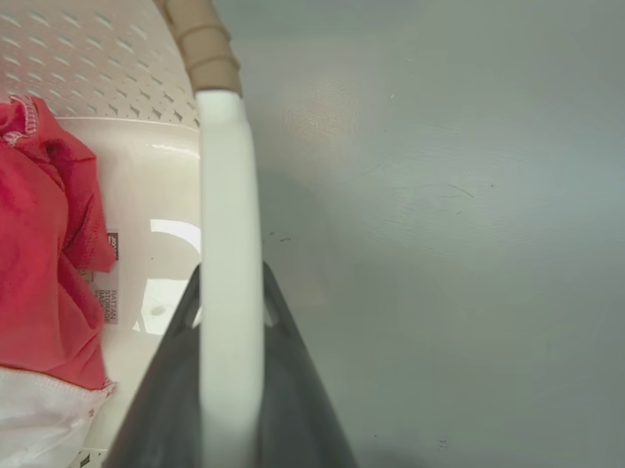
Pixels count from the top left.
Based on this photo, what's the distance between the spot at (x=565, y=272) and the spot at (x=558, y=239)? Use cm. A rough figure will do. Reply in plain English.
Straight-line distance, the spot at (x=565, y=272) to the spot at (x=558, y=239): 2 cm.
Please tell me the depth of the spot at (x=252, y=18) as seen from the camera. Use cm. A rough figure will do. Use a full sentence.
Seen from the camera, the spot at (x=252, y=18) lies at a depth of 32 cm.
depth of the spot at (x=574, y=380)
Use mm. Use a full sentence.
From the lens, the spot at (x=574, y=380) is about 329 mm away.
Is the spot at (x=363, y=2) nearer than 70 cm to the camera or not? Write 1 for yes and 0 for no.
1
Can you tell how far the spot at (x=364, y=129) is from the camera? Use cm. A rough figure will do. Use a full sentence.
The spot at (x=364, y=129) is at a depth of 32 cm.
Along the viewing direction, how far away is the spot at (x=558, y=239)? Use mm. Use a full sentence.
The spot at (x=558, y=239) has a depth from the camera of 327 mm.
